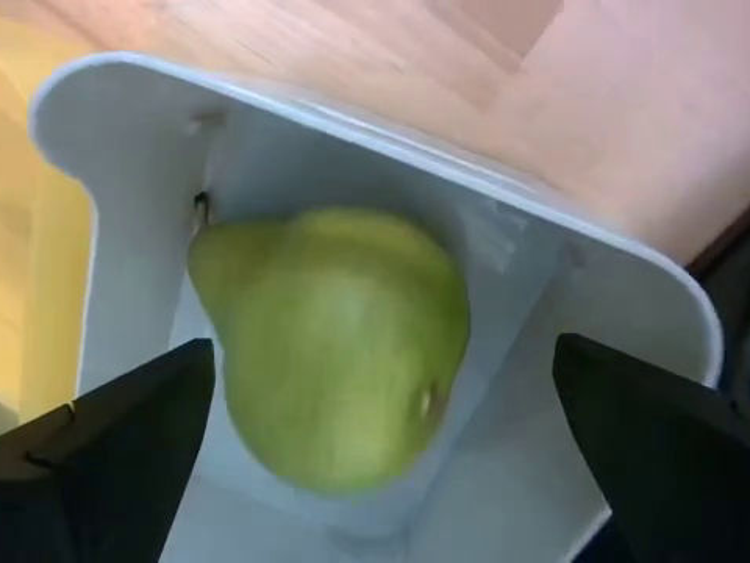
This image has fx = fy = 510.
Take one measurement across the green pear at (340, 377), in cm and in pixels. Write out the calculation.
Real size ~ 8.0 cm
Endpoints: (318, 210), (357, 495)
Size in the image = sqrt((357 - 318)**2 + (495 - 210)**2) = 288 px
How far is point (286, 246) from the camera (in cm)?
14.0
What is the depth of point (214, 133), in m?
0.171
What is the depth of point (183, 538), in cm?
22.5
